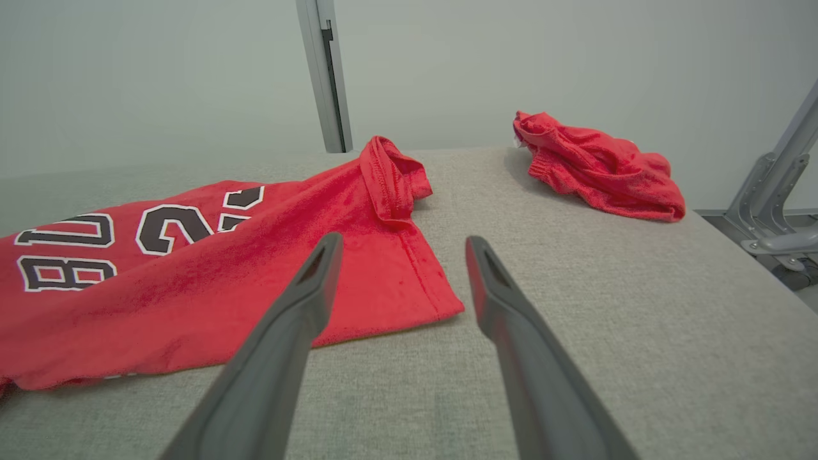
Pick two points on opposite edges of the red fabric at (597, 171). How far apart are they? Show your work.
Actual span ~ 6.5 cm
Edge pixels: (587, 202), (609, 136)
Span in pixels = sqrt((609 - 587)**2 + (202 - 136)**2) = 70 px
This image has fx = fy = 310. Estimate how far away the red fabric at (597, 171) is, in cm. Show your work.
Distance from the camera = focal length * actual span / span in pixels = 310 * 6.5 / 70 = 28.8 cm
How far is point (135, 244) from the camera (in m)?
0.22
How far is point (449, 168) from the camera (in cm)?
36.9
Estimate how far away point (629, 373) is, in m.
0.17
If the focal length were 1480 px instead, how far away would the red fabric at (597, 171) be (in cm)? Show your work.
Distance from the camera = focal length * actual span / span in pixels = 1480 * 6.5 / 70 = 137.4 cm
